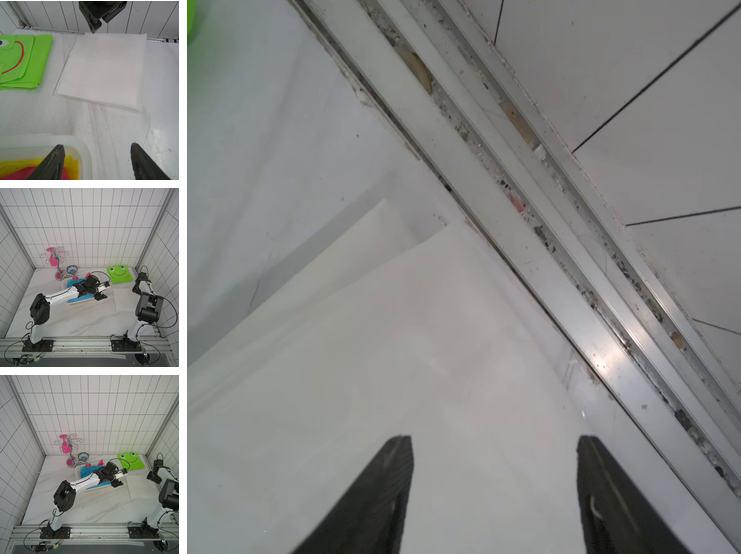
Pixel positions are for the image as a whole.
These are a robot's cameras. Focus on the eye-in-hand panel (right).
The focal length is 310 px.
[INFO] estimated 3D distance, the white folded raincoat located at (349, 384) to the wall rail located at (604, 354) (centimeters): 13.8
[INFO] viewer distance to the white folded raincoat located at (349, 384) (centimeters): 15.9
[INFO] the wall rail located at (604, 354) camera depth (centimeters): 17.3
[INFO] distance between the point at (287, 229) and the point at (331, 349) (centimeters): 5.7
[INFO] distance to the point at (693, 495) minus distance to the point at (598, 29) (centimeters): 4.5
[INFO] the point at (287, 229) distance to camera (centimeters): 15.8
